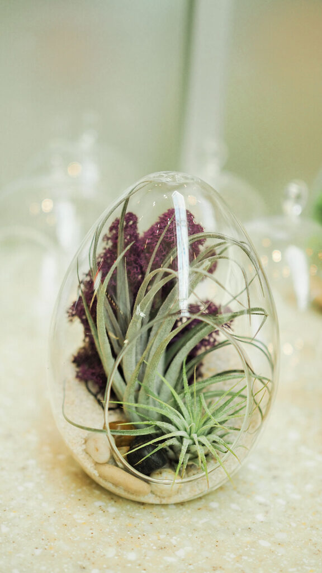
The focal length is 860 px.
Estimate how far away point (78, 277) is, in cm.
42.5
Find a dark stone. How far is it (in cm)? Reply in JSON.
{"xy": [148, 460], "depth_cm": 40.7}
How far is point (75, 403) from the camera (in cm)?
42.8
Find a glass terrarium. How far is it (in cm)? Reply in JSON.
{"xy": [162, 344], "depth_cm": 40.2}
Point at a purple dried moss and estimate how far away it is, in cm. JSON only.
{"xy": [135, 281], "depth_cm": 40.2}
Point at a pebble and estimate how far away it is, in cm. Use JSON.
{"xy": [123, 479], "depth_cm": 41.4}
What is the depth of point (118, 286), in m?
0.405
